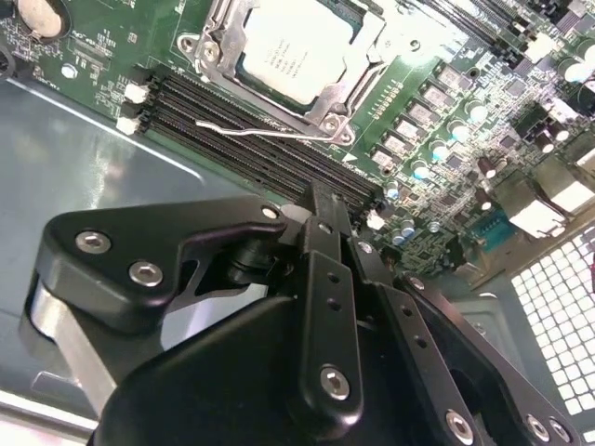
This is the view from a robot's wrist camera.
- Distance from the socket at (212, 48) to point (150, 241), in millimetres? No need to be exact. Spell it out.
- One hundred thirty-four millimetres
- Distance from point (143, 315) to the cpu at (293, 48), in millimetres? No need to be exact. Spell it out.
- One hundred forty-six millimetres
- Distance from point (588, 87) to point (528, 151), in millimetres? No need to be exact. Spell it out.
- Thirty-nine millimetres
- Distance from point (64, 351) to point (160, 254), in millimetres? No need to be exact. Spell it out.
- Twenty-six millimetres
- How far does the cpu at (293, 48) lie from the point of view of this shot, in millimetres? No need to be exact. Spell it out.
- One hundred seventy-two millimetres
